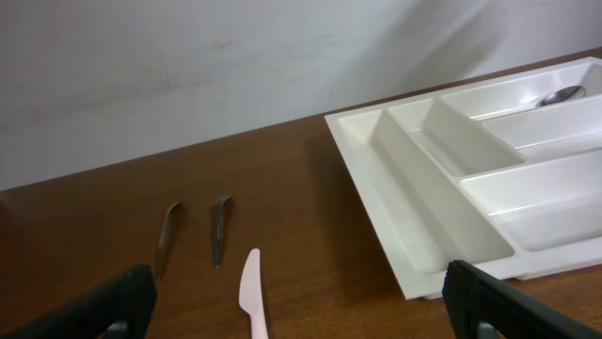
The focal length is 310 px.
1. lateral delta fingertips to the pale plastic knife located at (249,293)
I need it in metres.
I'd say 0.050 metres left.
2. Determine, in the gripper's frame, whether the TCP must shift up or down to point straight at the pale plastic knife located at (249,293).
Move the gripper down.
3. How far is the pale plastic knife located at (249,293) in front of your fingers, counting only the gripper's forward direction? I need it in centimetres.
It's 13.9 centimetres.
